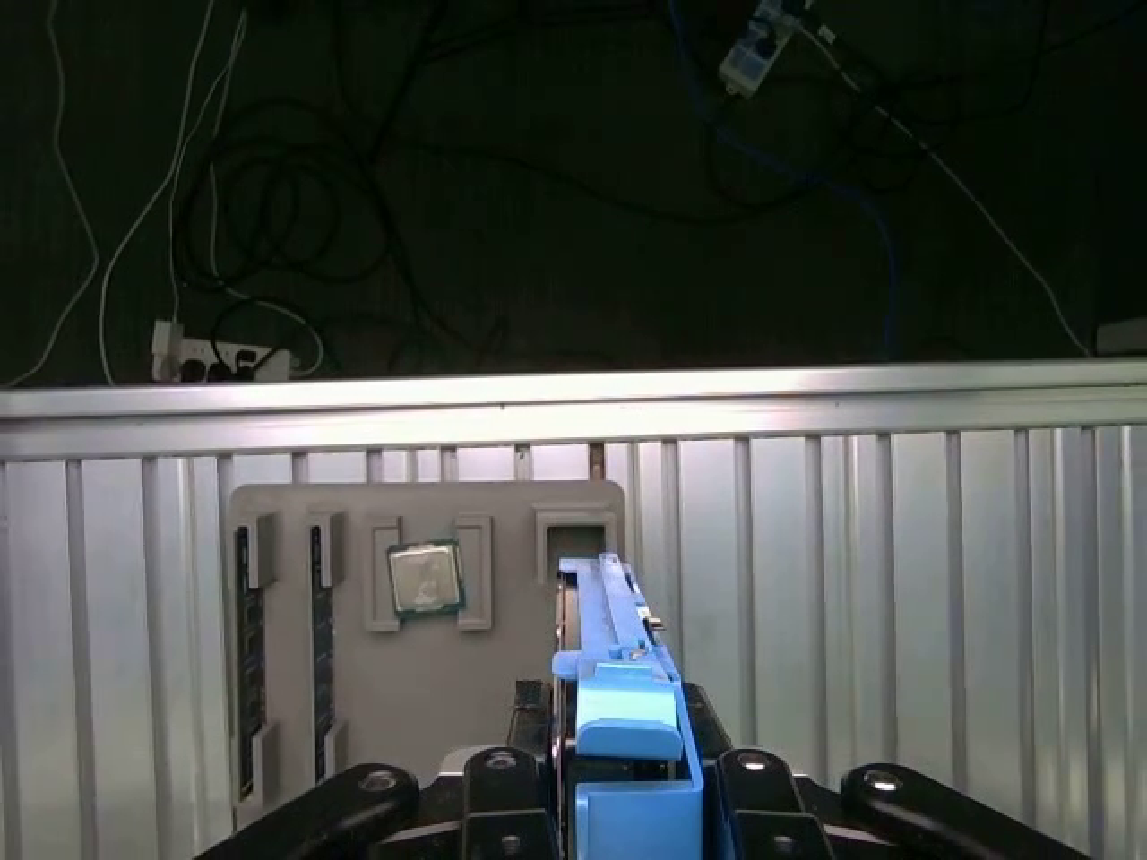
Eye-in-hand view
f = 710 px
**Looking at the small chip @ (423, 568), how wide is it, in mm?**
Approximately 35 millimetres

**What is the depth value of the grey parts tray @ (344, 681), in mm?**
Approximately 372 millimetres

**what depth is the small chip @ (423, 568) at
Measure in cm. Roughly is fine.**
Approximately 36 centimetres

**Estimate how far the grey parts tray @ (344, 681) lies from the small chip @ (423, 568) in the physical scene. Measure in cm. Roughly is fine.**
Approximately 8 centimetres

